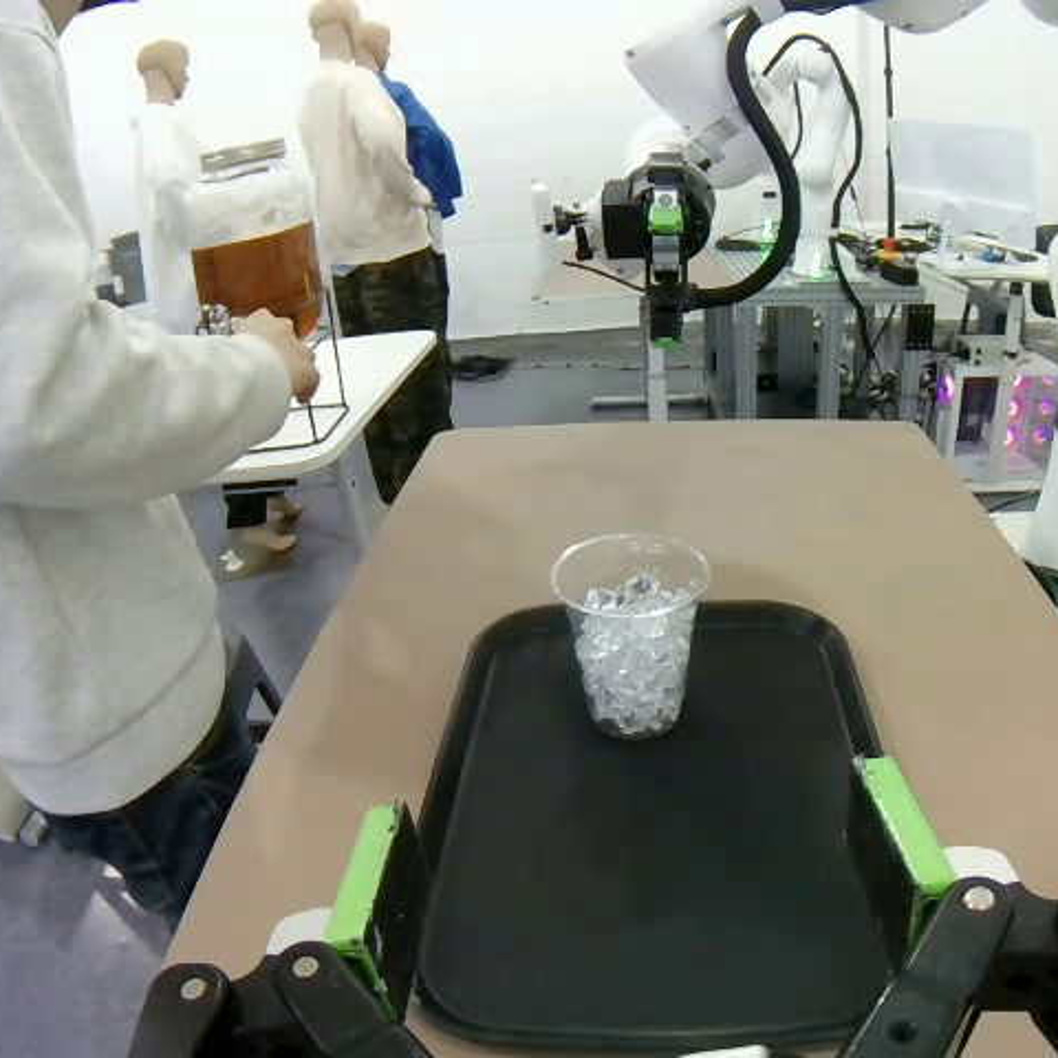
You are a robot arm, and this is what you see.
### How long is the cup please in cm?
12.0 centimeters

### Hey, how wide's the cup in cm?
7.2 centimeters

### Need depth of the cup from the camera. Use cm.
43.3 centimeters

